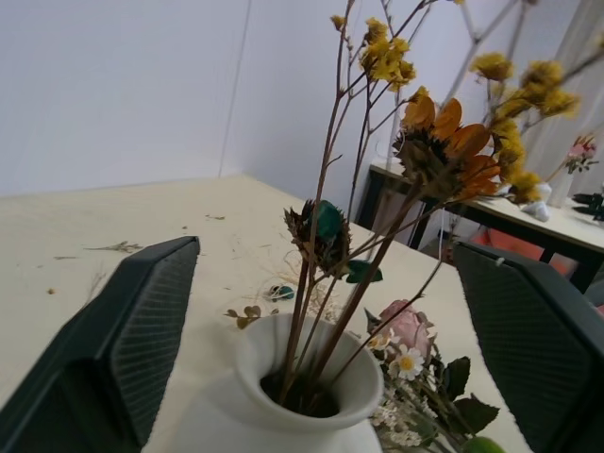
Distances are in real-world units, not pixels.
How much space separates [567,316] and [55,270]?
410 millimetres

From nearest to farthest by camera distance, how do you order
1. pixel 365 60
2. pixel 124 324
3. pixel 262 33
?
pixel 124 324, pixel 365 60, pixel 262 33

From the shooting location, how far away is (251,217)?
625mm

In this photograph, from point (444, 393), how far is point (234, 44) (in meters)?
0.668

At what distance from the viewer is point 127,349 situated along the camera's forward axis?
0.206ft

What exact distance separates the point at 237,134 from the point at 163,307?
2.512 feet

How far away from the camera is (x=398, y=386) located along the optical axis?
0.248 metres

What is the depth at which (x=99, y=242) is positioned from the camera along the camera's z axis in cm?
42.7

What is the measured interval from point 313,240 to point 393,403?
0.151 meters

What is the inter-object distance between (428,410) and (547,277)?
0.211 m

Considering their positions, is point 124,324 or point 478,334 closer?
point 124,324

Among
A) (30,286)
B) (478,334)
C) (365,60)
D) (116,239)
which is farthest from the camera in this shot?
(116,239)

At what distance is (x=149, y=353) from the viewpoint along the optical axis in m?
0.070

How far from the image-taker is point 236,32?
0.682m

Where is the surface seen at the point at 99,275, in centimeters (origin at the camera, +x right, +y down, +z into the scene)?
(-20.0, 4.6, 37.0)

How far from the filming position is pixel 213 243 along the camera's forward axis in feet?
1.650

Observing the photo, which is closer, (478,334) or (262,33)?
(478,334)

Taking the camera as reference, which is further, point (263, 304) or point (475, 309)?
point (263, 304)

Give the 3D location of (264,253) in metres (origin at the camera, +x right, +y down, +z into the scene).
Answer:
(-0.049, 0.034, 0.515)

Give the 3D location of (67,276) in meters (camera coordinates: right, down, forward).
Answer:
(-0.224, 0.045, 0.356)

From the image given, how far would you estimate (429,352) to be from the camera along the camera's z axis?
26.5 centimetres

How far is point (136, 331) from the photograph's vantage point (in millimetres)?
65
